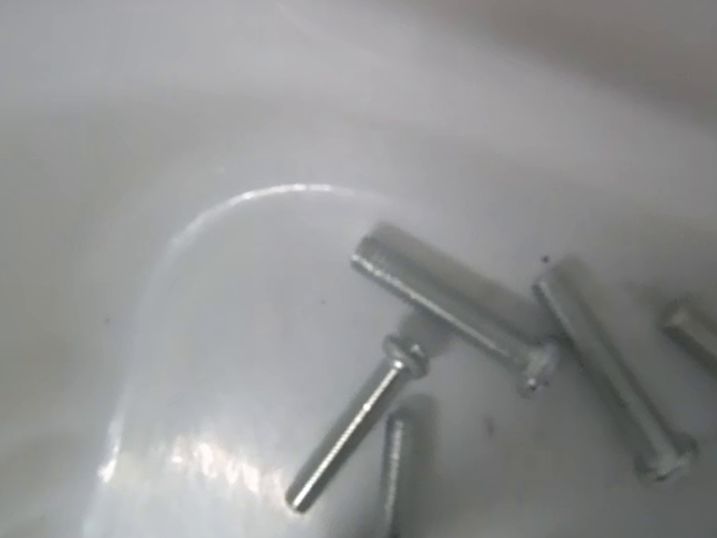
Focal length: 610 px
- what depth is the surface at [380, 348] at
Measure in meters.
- Depth: 0.095 meters.
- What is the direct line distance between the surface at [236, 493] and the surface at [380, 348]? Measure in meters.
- 0.035 meters
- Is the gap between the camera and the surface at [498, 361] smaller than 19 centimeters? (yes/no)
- Yes.
